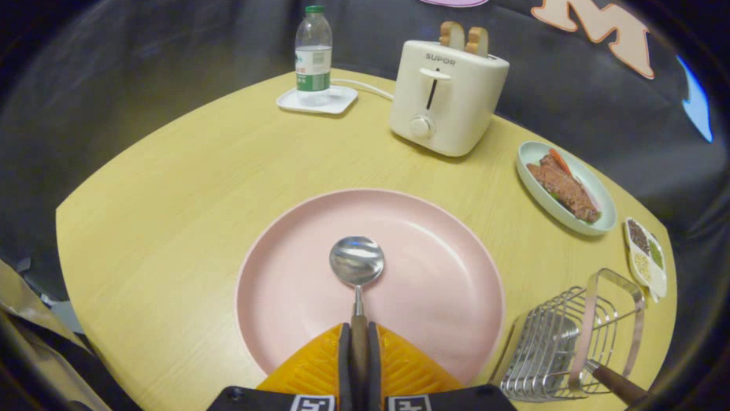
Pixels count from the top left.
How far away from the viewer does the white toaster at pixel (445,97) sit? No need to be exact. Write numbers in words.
twenty-eight centimetres

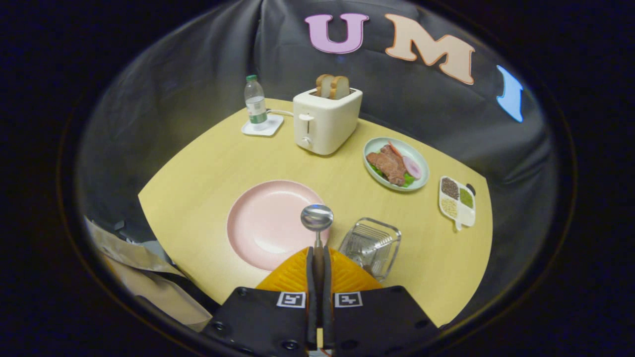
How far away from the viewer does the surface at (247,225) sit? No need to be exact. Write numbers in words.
thirty centimetres

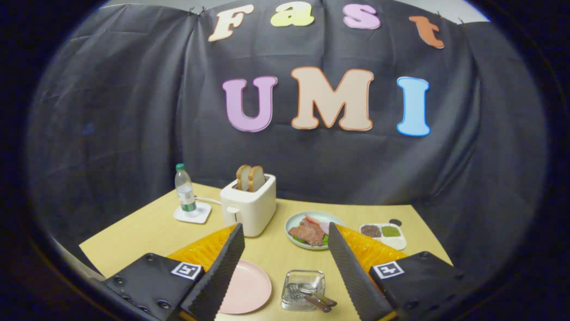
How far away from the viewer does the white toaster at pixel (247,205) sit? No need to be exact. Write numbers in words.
forty-eight centimetres

